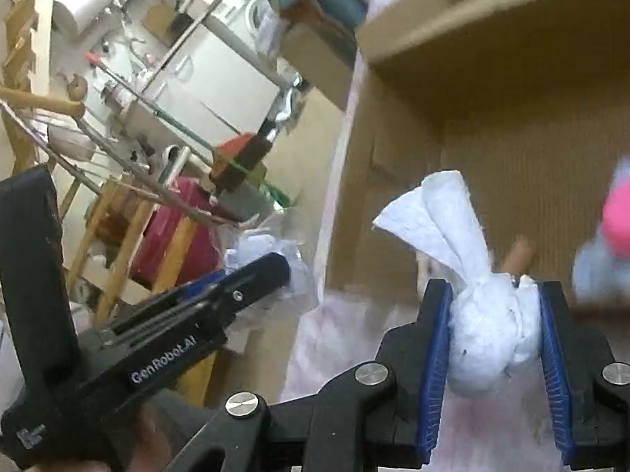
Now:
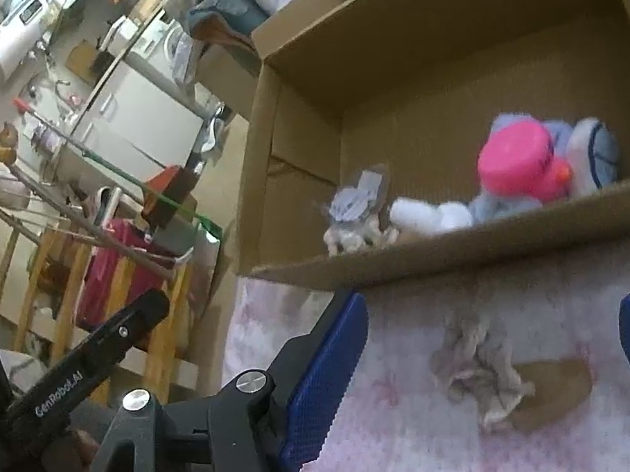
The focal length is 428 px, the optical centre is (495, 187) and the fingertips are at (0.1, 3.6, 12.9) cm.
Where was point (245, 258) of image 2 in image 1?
[338, 272]
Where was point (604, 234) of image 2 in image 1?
out of view
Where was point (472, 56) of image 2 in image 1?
[590, 84]
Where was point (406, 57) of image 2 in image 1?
[520, 77]
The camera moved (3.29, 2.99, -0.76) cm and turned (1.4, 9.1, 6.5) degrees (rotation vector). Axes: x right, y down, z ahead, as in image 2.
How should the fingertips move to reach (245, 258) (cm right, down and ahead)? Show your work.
Match in image 1: (338, 272)
Lens distortion: large, but it has little effect on this depth
Corrected for the turn = (338, 272) rotated by (-1.4, -9.1, -6.5) degrees = (267, 312)
Parallax in y = 312 - 258 = 54 px
Pixels from centre = 312 - 187 = 125 px
Depth = (focal length * move down - pixels from centre * move ahead) / parallax = (428 * 2.99 - 125 * (-0.76)) / 54 = (1279.72 - (-95)) / 54 = 1374.72 / 54 = 25.5 cm
Right of the camera ≈ -17.2 cm
Down from the camera ≈ 4.9 cm
From the fingertips = (right, down, depth) - fingertips = (-17.2, 4.9, 25.5) - (0.1, 3.6, 12.9) = (-17.3, 1.3, 12.6) cm
Between the fingers? no
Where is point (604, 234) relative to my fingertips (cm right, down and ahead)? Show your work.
Match in image 1: out of view, so can't triangulate
Depth ≈ 22.0 cm
Right of the camera ≈ 5.8 cm
Down from the camera ≈ 2.5 cm
From the fingertips = (right, down, depth) - fingertips = (5.8, 2.5, 22.0) - (0.1, 3.6, 12.9) = (5.7, -1.1, 9.1) cm
Between the fingers? no
